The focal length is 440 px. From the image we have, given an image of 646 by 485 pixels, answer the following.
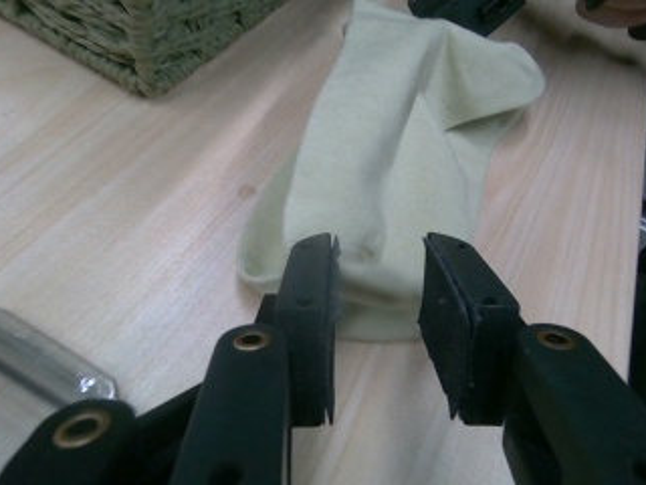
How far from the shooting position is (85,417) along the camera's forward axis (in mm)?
57

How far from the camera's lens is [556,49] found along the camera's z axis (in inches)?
10.21

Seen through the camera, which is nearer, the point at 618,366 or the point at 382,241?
the point at 382,241

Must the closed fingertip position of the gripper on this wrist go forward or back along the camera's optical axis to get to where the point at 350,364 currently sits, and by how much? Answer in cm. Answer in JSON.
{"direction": "forward", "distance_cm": 1.9}

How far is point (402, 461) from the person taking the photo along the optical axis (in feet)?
0.39

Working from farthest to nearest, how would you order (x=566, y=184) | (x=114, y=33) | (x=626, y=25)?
(x=626, y=25)
(x=566, y=184)
(x=114, y=33)

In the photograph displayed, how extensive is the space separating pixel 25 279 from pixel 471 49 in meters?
0.18

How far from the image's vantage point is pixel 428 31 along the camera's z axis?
17.0 cm

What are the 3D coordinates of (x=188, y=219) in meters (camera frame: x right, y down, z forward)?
(-0.044, -0.008, 0.144)

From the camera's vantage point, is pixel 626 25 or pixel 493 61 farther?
pixel 626 25

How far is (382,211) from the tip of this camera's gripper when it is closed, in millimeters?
29

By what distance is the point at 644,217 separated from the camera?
1180 millimetres

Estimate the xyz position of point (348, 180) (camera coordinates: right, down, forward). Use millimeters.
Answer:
(7, -17, 118)

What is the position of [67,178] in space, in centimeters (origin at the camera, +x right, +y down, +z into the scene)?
(-8.2, -2.0, 14.2)

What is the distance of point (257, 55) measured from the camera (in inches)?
7.60

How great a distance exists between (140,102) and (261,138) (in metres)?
0.05

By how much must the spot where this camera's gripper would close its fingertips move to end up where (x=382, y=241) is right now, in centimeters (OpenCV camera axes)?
(0.3, -0.7, 1.3)

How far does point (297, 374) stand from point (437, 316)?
0.108 ft

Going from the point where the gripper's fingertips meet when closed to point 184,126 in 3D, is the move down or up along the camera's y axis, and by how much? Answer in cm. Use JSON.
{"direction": "up", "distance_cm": 5.0}

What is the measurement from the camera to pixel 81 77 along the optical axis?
165 millimetres

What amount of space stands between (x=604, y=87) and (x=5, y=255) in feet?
0.98

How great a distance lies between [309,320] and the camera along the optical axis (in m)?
0.07

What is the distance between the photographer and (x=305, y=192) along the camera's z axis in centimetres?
11.1

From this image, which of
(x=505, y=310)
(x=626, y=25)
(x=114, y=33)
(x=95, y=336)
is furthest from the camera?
(x=626, y=25)

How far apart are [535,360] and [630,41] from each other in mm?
327

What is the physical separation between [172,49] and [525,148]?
15.9 centimetres

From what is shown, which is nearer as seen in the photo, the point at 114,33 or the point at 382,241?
the point at 382,241
